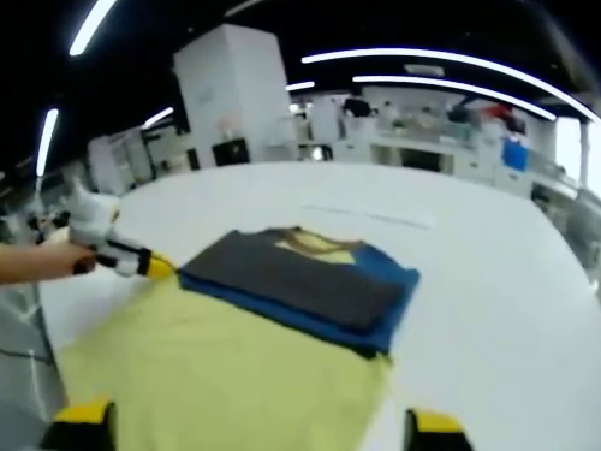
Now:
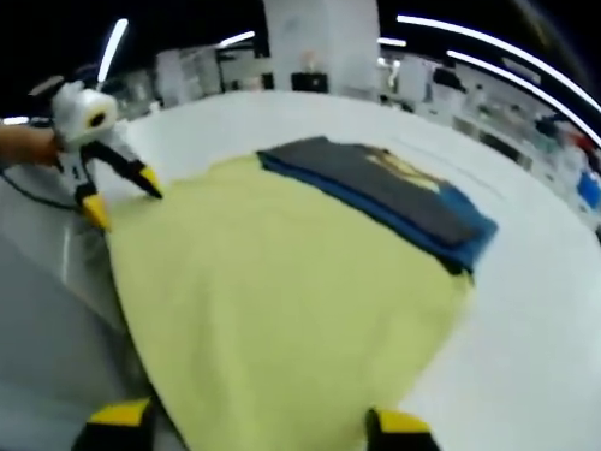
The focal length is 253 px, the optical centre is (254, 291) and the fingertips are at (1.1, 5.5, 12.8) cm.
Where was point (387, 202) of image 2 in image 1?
[296, 302]
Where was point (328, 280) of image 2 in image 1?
[245, 408]
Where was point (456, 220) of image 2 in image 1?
[370, 292]
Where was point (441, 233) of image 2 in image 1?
[353, 319]
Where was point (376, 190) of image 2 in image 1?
[285, 289]
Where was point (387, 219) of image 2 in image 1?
[297, 322]
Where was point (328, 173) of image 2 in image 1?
[238, 283]
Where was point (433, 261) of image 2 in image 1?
[347, 352]
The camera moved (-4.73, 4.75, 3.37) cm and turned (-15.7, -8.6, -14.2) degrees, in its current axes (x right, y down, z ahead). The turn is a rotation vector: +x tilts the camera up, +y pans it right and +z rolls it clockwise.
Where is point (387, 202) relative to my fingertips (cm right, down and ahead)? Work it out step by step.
In image 1: (296, 302)
Lens distortion: too large to triangulate
Depth ≈ 23.1 cm
Right of the camera ≈ 14.1 cm
Down from the camera ≈ -9.4 cm
From the fingertips = (right, down, depth) − fingertips = (14.1, -9.4, 23.1) − (1.1, 5.5, 12.8) = (13.0, -14.9, 10.3) cm
Between the fingers? no
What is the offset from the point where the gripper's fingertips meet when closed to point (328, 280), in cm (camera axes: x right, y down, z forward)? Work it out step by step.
In image 1: (245, 408)
Lens distortion: too large to triangulate
Depth ≈ 17.6 cm
Right of the camera ≈ 5.3 cm
Down from the camera ≈ -0.7 cm
From the fingertips = (right, down, depth) − fingertips = (5.3, -0.7, 17.6) − (1.1, 5.5, 12.8) = (4.2, -6.2, 4.8) cm
Between the fingers? no
